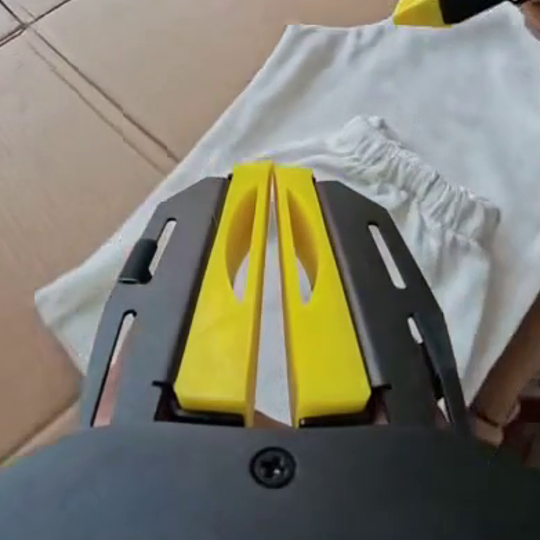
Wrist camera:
Q1. How much distance separates the camera from the surface at column 246, row 130?
[A] 39.4 centimetres
[B] 64.1 centimetres
A1. A

Q2. Is the surface at column 221, row 500 or is the surface at column 303, row 84 the farther one from the camera?
[A] the surface at column 221, row 500
[B] the surface at column 303, row 84
A2. B

Q3. Could you check which is nearer to the camera, the surface at column 305, row 158 or the surface at column 361, row 97?
[A] the surface at column 361, row 97
[B] the surface at column 305, row 158
A3. B

Q4. How far away does the surface at column 65, row 278 sit from the point where this was shot?
[A] 31.7 centimetres
[B] 59.6 centimetres
A4. A

Q5. Report the point-to-point distance between the surface at column 303, row 84 and the surface at column 3, row 189.
[A] 27.1 centimetres
[B] 38.9 centimetres
A5. B

Q6. For this image, determine the depth of the surface at column 3, row 189.
[A] 39.7 centimetres
[B] 72.3 centimetres
A6. A

Q7. Measure the surface at column 246, row 130 to the surface at column 65, row 278, straight line.
[A] 37.8 centimetres
[B] 23.5 centimetres
[C] 9.1 centimetres
[D] 14.6 centimetres
A7. B

